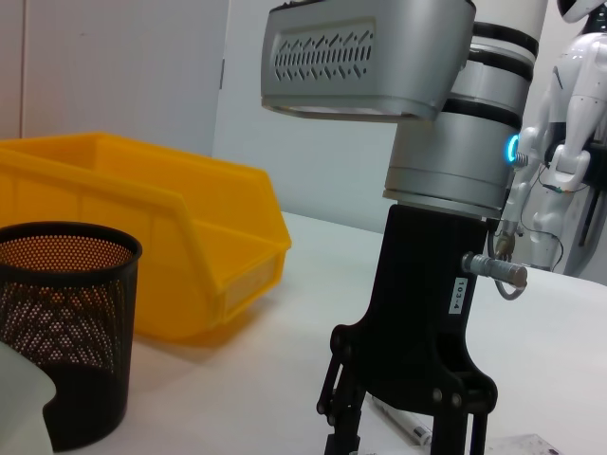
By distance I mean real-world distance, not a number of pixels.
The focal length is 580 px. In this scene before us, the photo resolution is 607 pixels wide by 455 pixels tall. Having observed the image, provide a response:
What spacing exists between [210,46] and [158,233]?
1.605ft

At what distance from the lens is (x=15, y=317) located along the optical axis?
0.958 feet

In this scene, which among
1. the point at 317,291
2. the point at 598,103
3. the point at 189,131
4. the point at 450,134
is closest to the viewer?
the point at 450,134

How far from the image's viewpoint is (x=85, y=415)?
12.57 inches

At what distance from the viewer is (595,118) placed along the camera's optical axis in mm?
1699

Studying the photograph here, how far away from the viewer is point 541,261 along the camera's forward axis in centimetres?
176.6

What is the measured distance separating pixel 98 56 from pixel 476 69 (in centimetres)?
47.0

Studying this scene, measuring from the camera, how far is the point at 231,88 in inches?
34.39

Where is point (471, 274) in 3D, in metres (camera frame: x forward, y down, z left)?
(0.247, 0.019, -0.074)

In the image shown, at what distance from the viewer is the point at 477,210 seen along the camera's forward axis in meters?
0.236

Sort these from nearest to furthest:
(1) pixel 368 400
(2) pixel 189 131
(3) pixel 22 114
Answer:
(1) pixel 368 400 → (3) pixel 22 114 → (2) pixel 189 131

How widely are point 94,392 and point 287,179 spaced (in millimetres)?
588

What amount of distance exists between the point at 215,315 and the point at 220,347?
0.045 m

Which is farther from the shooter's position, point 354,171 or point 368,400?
point 354,171

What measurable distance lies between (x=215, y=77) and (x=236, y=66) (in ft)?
0.115

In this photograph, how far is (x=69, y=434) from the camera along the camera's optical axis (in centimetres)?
31.5

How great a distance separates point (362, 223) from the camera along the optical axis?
853mm

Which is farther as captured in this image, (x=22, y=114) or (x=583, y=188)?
(x=583, y=188)

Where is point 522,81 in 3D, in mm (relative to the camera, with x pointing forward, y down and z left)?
(235, -60, -90)

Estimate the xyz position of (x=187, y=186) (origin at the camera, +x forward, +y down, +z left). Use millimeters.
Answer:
(541, -41, 103)

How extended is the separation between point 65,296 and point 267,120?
61.3 centimetres

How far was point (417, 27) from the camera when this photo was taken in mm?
198

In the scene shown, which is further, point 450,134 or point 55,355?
point 55,355
